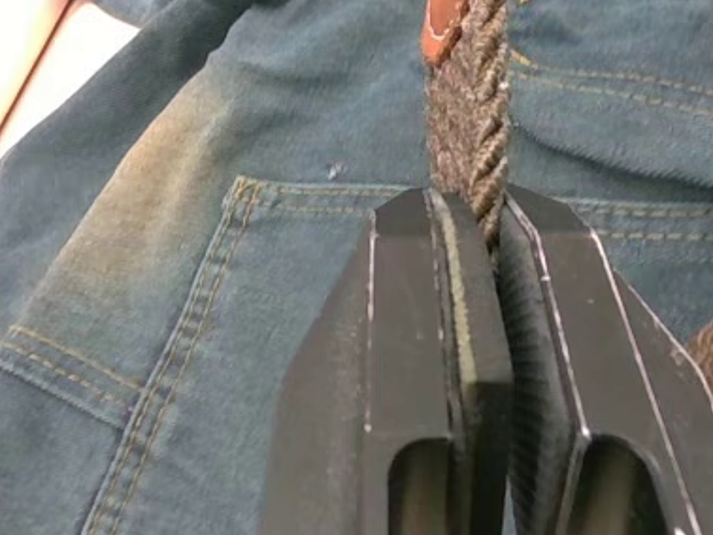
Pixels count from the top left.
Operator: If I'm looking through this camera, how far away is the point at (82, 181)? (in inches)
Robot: 13.7 in
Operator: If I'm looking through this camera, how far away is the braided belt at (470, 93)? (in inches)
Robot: 3.7 in
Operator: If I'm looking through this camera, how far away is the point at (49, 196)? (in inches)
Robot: 13.9 in
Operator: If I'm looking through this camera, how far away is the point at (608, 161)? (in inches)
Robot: 7.7 in
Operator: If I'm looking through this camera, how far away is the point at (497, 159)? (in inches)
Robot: 3.4 in
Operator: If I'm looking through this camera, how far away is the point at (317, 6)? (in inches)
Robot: 11.5 in
